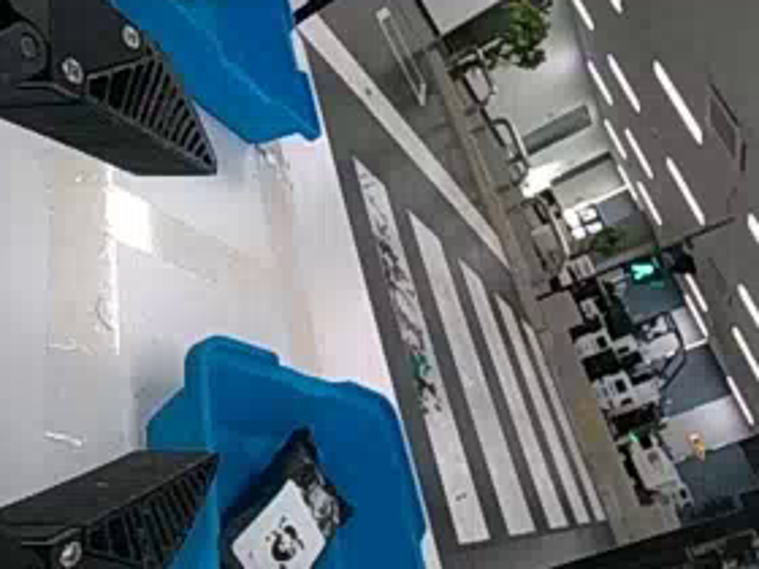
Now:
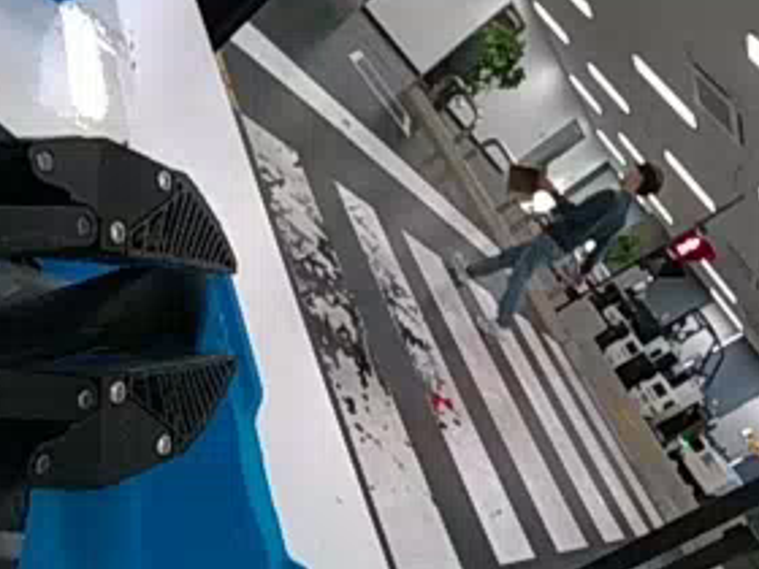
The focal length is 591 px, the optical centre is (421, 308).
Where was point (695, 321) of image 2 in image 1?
[665, 323]
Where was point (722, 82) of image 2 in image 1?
[734, 109]
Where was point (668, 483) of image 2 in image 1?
[612, 473]
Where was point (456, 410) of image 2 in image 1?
[438, 396]
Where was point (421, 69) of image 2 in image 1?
[441, 28]
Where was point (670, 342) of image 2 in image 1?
[638, 341]
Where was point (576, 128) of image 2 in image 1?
[584, 114]
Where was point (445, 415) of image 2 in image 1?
[428, 401]
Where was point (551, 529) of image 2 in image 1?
[506, 513]
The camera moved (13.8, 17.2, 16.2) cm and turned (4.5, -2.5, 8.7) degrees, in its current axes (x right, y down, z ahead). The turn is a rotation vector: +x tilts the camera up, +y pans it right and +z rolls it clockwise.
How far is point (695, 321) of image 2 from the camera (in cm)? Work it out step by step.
Match in image 1: (665, 323)
Lens distortion: small
Without the rotation = (665, 323) rotated by (-4.5, 2.5, -8.7) degrees = (699, 330)
Disparity in y = 330 - 321 = 9 px, too small to triangulate
Depth by eye ≈ 871.3 cm
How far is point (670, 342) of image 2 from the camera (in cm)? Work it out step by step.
Match in image 1: (638, 341)
Lens distortion: small
Without the rotation = (638, 341) rotated by (-4.5, 2.5, -8.7) degrees = (675, 353)
Disparity in y = 353 - 342 = 11 px
Pixels from centre = 353 - 308 = 45 px
Depth = (focal length × move down - pixels from centre × move ahead) / disparity = (591 × 17.2 - 45 × 16.2) / 11 = (10165.2 - 729) / 11 = 9436.2 / 11 = 857.8 cm
